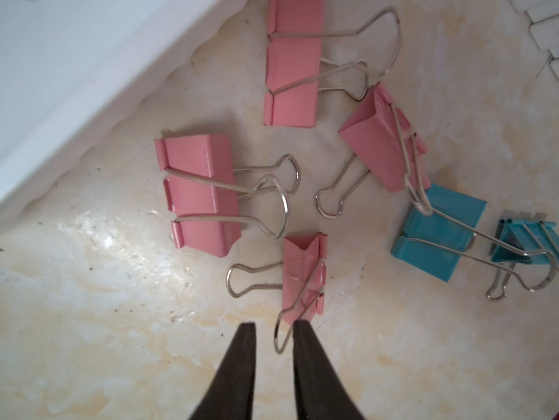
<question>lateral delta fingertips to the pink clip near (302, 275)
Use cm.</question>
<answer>right: 1.6</answer>
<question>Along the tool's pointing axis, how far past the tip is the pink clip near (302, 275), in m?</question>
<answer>0.036</answer>
